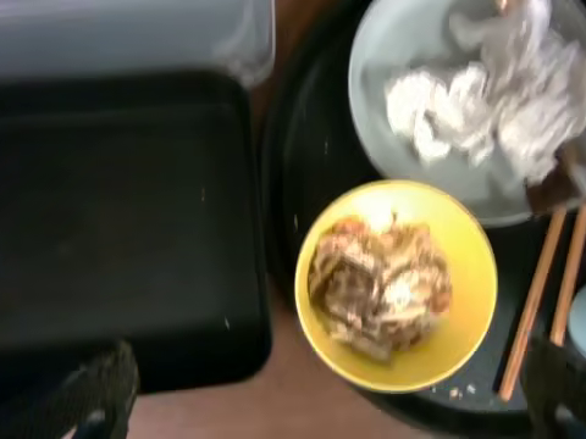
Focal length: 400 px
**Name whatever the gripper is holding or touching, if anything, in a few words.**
Nothing

**How far is the bowl near (x=396, y=287) from me, looking through this camera? Measure in metres. No need to be exact.**
0.25 m

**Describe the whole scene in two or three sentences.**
A tabletop is seen from above, with an empty black rectangular tray on the left and part of a clear container above it. On the right, a round dark tray carries a yellow bowl of brownish, crumpled-looking contents, a grey bowl with crumpled white material, and a pair of wooden sticks that look like chopsticks.

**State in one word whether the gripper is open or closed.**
Open

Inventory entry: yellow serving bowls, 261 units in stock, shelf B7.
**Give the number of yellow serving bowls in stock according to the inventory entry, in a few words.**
261 units

